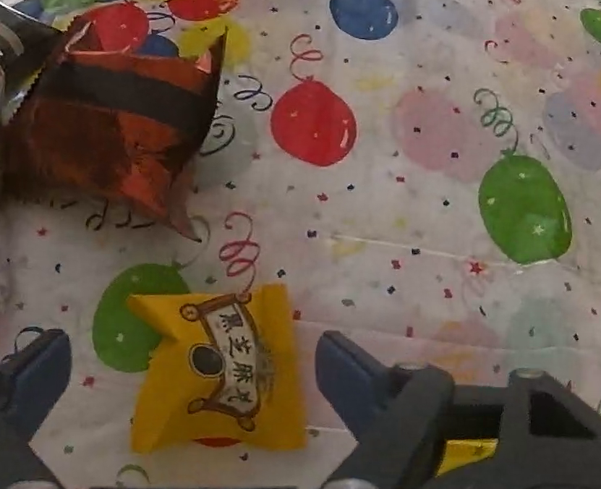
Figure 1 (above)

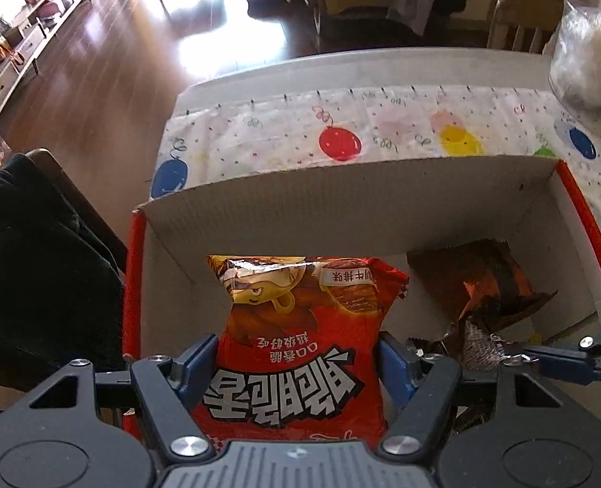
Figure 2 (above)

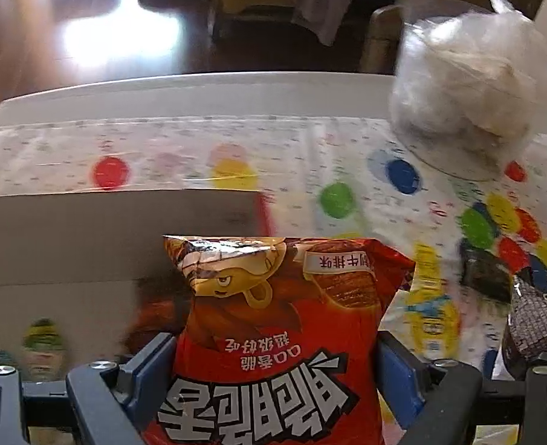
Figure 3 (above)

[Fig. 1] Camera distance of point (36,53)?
roughly 23.4 cm
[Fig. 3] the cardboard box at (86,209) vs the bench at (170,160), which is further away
the bench
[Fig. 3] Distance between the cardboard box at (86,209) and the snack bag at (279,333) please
roughly 21.8 cm
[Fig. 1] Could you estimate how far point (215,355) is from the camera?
roughly 15.7 cm
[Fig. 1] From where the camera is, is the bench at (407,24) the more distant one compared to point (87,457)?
yes
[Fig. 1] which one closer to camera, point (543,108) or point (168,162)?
point (168,162)
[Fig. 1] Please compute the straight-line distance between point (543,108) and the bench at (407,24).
roughly 8.6 cm
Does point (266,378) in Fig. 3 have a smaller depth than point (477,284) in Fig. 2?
yes
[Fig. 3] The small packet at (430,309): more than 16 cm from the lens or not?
yes
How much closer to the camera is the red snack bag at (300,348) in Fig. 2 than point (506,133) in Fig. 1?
10.9 cm
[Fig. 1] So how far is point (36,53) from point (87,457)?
roughly 19.5 cm
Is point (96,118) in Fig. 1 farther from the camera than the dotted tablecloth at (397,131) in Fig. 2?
no
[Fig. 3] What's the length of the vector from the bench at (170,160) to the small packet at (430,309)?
roughly 30.0 cm
